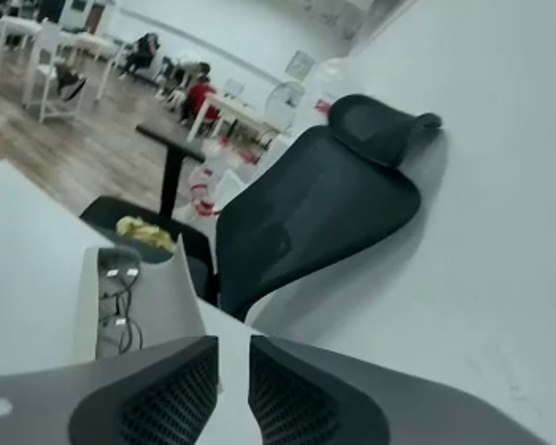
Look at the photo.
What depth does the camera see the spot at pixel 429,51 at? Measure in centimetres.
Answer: 72.2 centimetres from the camera.
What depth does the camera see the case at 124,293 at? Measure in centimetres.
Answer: 19.9 centimetres from the camera.
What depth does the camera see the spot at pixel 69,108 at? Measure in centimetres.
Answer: 169.1 centimetres from the camera.
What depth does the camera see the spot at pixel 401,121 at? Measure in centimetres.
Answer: 51.2 centimetres from the camera.
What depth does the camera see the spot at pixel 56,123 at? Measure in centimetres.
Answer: 149.9 centimetres from the camera.
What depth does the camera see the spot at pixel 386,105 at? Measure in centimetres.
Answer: 63.4 centimetres from the camera.
